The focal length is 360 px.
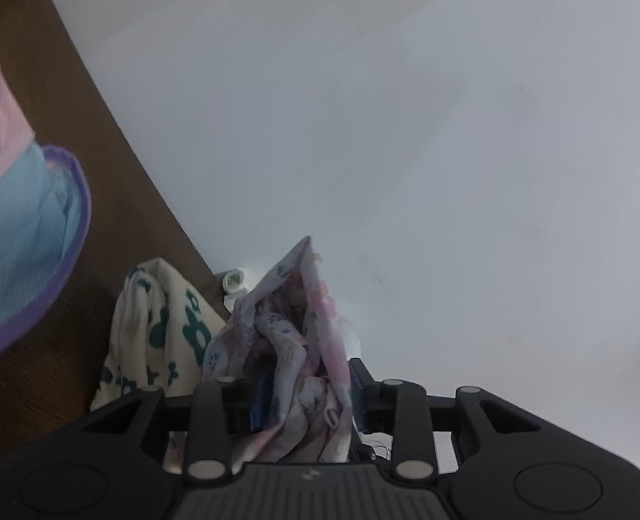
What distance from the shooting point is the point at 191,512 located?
44 millimetres

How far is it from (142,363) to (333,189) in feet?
0.798

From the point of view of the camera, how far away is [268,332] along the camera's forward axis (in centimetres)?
14.6

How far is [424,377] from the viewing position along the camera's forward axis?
0.692 meters

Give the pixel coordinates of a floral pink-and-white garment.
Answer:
(292, 320)

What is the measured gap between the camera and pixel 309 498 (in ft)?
0.159

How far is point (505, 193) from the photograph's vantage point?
0.365m

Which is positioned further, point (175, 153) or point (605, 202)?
point (605, 202)

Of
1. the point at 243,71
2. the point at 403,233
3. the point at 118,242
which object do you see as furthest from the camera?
the point at 403,233

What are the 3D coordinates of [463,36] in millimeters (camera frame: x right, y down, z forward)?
(120, -189, 234)

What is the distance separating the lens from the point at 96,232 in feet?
0.596

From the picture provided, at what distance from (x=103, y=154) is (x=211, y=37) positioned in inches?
4.53

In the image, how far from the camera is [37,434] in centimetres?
9.6

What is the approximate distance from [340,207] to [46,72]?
0.939ft

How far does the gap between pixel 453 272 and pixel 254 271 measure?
0.851 ft

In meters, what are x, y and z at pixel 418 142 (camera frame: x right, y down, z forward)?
(0.091, -0.110, 0.308)

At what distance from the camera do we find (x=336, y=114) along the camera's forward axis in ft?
0.913
